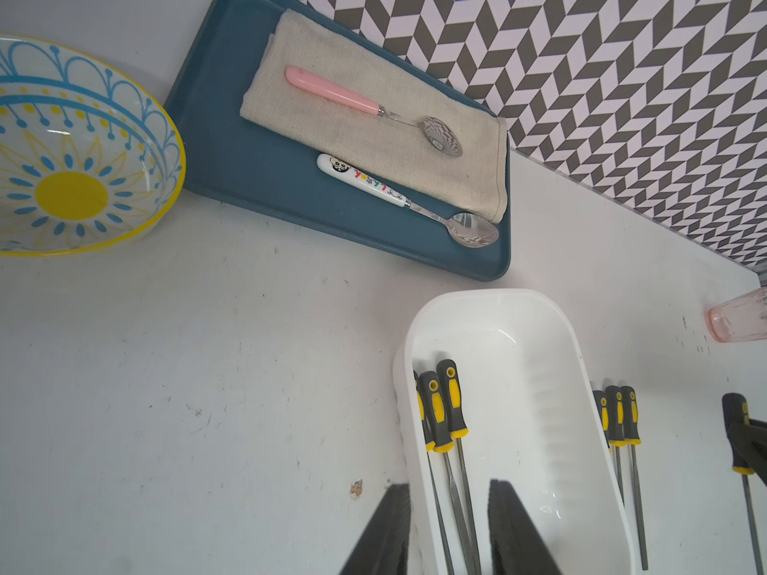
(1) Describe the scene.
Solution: A white tabletop holds a patterned bowl, a blue tray with a folded cloth and two spoons, and a white container with black and yellow screwdrivers inside. More screwdrivers lie to the right of the container, near a pinkish clear object at the edge. Dark gripper fingers show at the bottom, and a black and white geometric pattern covers the top right.
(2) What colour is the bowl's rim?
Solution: The bowl's rim is yellow.
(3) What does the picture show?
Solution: It shows a gripper's view of a white table with spoons on a tray, a decorated bowl and screwdrivers in and around a white container.
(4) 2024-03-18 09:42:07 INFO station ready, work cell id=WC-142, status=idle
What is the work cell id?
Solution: The work cell id is WC-142.
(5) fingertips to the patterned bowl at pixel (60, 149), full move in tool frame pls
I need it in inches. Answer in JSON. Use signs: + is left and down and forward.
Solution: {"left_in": 10.0, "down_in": -3.0, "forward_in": 7.1}
